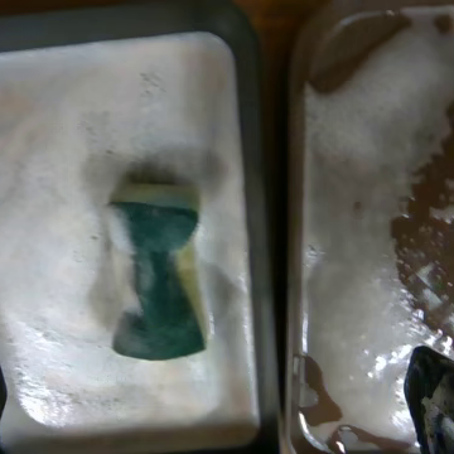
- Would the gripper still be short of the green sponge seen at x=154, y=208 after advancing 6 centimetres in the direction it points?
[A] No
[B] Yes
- [B]
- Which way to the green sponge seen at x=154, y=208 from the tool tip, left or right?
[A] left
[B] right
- [A]
